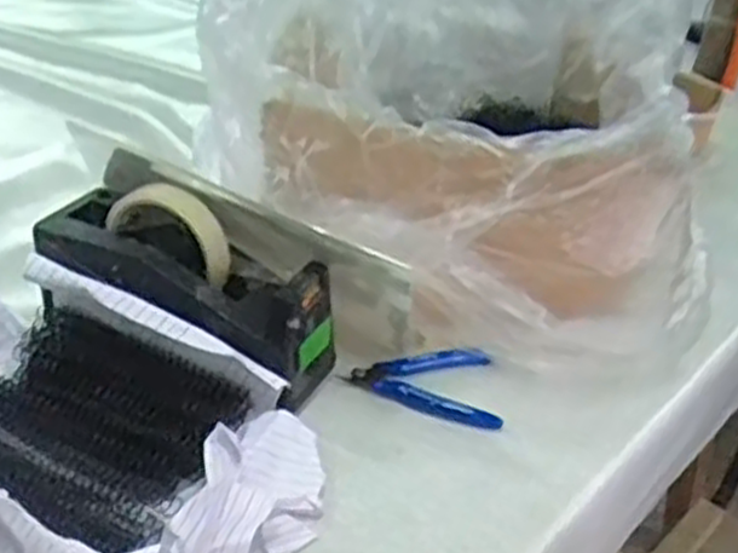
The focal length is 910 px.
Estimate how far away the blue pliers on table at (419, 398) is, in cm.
67.5
